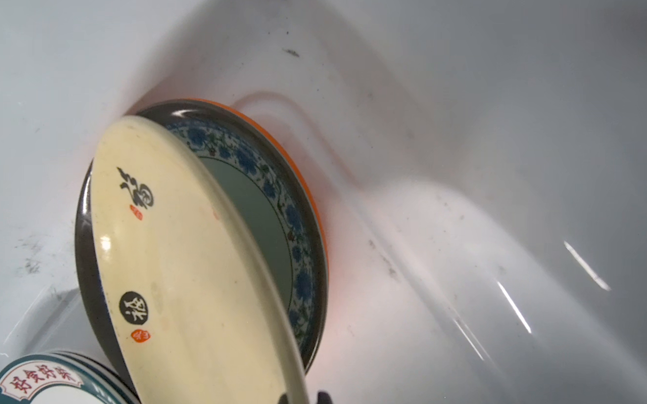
Prompt: I'm wondering how far the surface at (403, 304) is from the surface at (315, 94). (Unit: cm) Roughly is fine.
Response: 10 centimetres

Prompt: In this picture, how far from the camera is the surface at (315, 94) (cm)? Roughly is fine.
Response: 15 centimetres

Prompt: The surface at (142, 210) is less than 6 centimetres from camera, true?
Response: nope

Prompt: Is the surface at (21, 352) at a shallower depth than the surface at (403, 304)?
Response: nope

